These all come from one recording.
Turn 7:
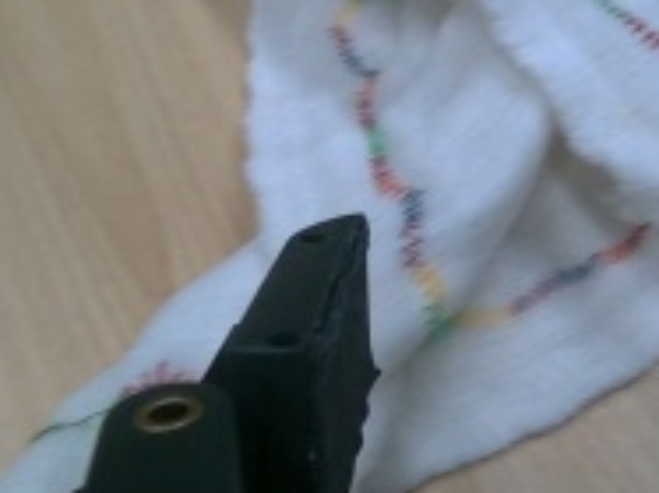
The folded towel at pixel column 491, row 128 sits one hundred sixty-one millimetres from the camera.
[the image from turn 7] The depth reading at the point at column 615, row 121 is one hundred fifty-five millimetres.
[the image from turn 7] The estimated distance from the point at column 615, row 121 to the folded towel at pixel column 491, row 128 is twenty-six millimetres.
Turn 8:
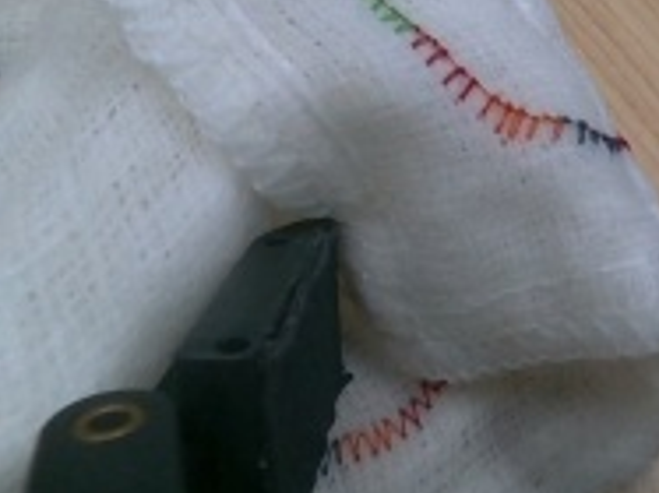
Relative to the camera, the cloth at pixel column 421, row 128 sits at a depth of eighty-six millimetres.
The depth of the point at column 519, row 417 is ninety-five millimetres.
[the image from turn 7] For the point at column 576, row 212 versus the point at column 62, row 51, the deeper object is the point at column 62, row 51.
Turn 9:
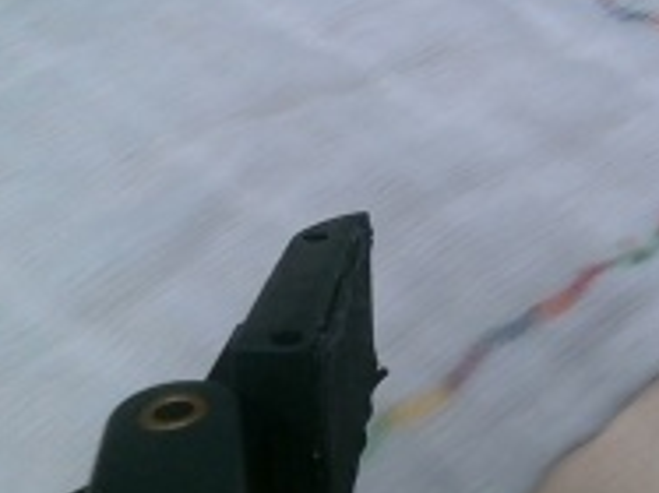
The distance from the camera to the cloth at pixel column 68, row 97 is one hundred ninety-eight millimetres.
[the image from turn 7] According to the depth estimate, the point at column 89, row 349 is one hundred sixty-nine millimetres from the camera.
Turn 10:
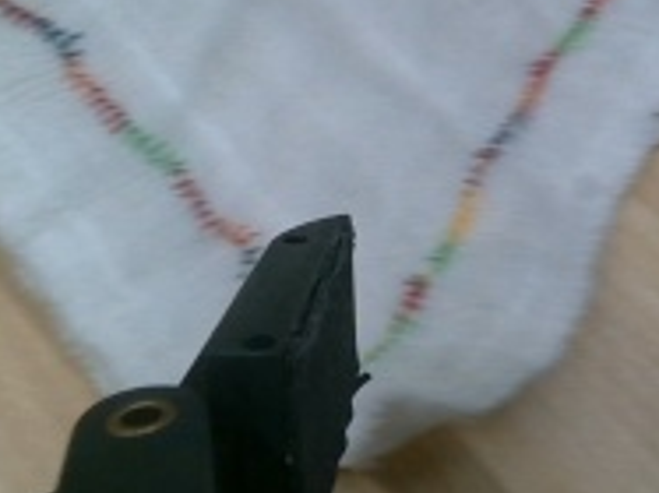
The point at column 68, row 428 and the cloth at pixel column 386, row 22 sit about one hundred nine millimetres from each other.
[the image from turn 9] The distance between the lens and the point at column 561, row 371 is one hundred sixty-four millimetres.
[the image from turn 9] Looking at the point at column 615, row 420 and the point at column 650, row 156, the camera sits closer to the point at column 615, row 420.
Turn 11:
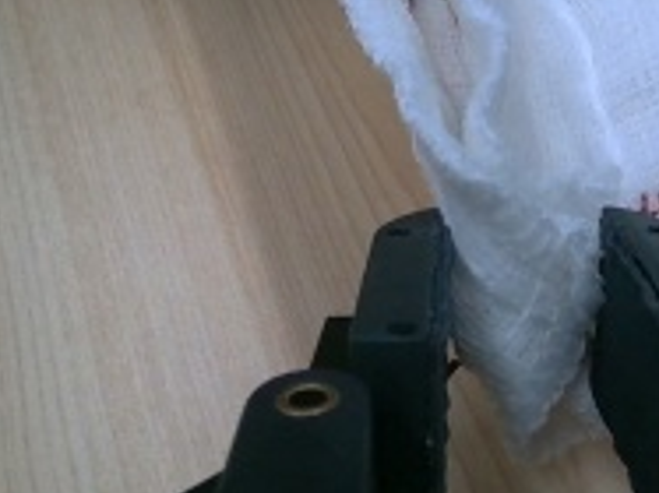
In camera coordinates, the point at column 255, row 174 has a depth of one hundred fifty-three millimetres.
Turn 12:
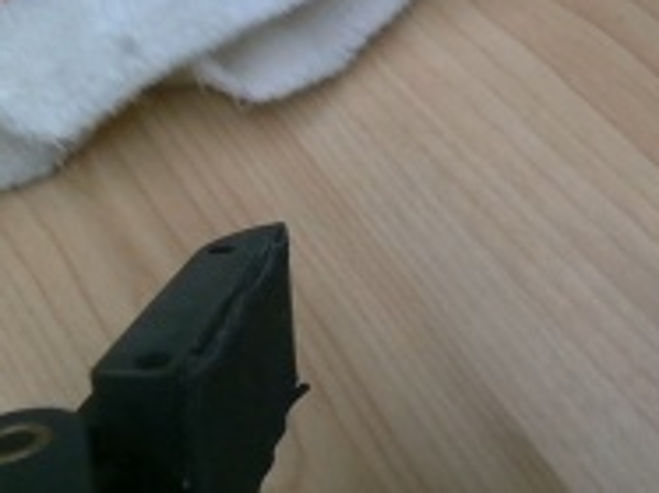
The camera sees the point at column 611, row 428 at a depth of one hundred thirty-four millimetres.
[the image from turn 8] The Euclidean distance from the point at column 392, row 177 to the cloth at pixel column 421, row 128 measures seven millimetres.
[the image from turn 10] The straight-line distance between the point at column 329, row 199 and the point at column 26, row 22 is eighty-four millimetres.
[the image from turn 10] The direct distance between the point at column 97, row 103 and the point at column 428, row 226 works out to seventy-eight millimetres.
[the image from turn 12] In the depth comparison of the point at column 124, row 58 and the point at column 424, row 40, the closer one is the point at column 124, row 58.
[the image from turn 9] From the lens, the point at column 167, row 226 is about one hundred eighty-two millimetres away.
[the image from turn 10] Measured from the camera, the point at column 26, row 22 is one hundred eighty-five millimetres away.
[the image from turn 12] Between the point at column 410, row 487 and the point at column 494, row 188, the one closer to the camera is the point at column 410, row 487.
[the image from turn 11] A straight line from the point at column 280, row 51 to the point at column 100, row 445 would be eighty-five millimetres long.
